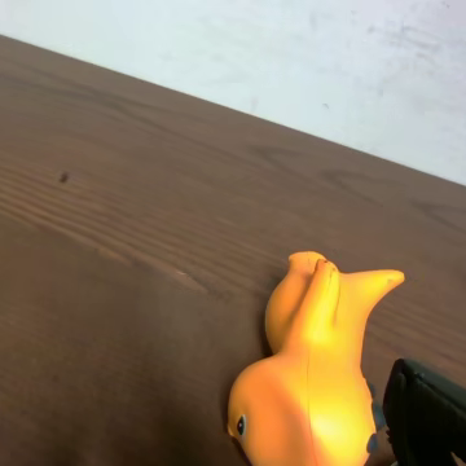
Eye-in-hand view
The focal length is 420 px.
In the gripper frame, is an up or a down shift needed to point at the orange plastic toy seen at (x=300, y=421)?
Down.
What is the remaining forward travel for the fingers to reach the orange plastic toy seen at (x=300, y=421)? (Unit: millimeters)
59 millimeters.
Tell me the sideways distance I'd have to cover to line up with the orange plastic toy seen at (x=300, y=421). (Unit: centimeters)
Right 5.4 centimeters.
